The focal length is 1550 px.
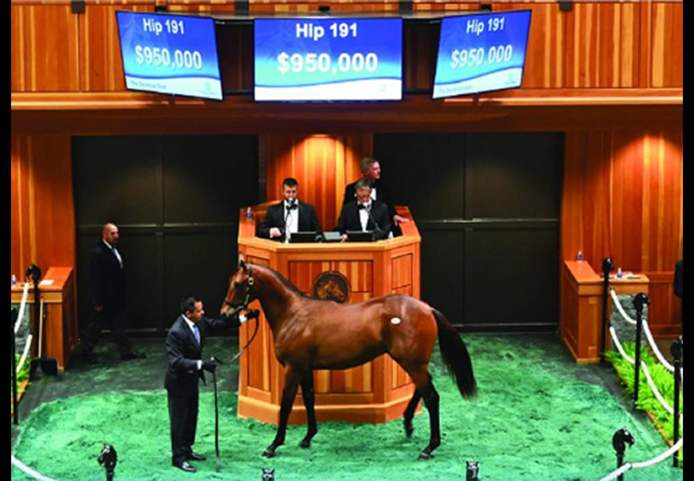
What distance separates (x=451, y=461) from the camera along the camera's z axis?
13570mm

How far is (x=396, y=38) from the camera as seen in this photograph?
15.1 m

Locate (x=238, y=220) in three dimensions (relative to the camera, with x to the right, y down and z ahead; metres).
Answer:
(-1.22, -0.23, 17.38)

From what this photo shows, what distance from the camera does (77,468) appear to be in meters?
13.4

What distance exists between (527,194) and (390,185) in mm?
1571

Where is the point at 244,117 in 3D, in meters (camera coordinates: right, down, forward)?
(-1.08, -1.30, 16.33)

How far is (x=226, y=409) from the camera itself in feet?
49.5

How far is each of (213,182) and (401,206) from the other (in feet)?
7.03

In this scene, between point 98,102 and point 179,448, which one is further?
point 98,102

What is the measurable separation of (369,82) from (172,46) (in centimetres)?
197

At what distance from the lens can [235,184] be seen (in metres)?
17.4

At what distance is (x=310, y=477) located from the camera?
13.2 metres

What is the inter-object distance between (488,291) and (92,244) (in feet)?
14.9

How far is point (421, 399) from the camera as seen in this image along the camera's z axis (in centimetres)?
1523

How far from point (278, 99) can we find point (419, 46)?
1.75 meters

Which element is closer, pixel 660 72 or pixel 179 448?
pixel 179 448

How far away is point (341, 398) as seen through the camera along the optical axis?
48.1 ft

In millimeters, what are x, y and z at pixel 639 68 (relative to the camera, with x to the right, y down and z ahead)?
(3093, -1821, 16375)

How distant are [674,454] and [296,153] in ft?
18.4

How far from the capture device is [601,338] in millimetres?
16516

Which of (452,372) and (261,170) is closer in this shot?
(452,372)
